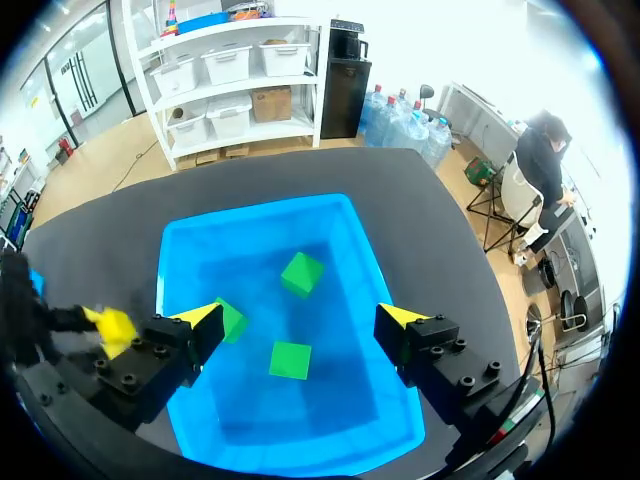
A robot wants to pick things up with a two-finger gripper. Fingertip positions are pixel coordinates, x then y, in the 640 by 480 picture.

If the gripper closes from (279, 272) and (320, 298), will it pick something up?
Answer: Yes

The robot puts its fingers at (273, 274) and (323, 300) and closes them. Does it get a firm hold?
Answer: Yes

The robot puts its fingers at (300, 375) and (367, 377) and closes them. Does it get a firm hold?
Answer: No

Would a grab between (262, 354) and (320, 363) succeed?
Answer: Yes

